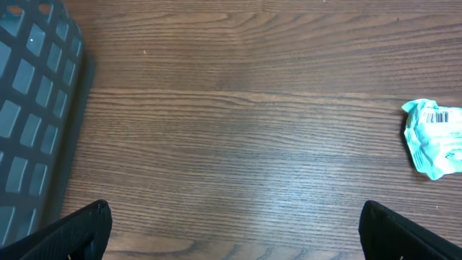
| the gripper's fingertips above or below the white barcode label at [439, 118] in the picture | below |
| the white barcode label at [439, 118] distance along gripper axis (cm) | 13.6 |
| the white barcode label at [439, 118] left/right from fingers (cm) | 20.0 right |
